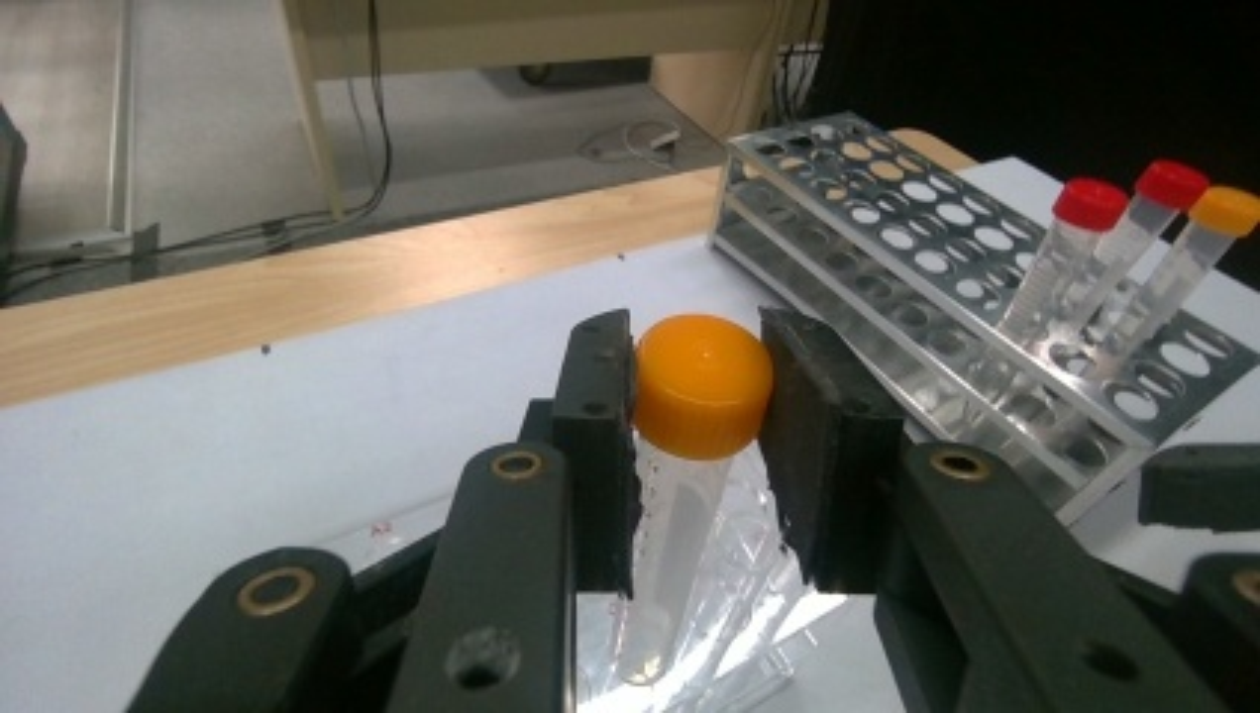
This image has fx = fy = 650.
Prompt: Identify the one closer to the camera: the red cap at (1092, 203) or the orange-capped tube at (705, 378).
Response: The orange-capped tube

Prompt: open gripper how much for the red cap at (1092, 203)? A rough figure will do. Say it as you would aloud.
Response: Two centimetres

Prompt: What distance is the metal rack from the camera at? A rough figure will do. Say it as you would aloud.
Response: Thirty centimetres

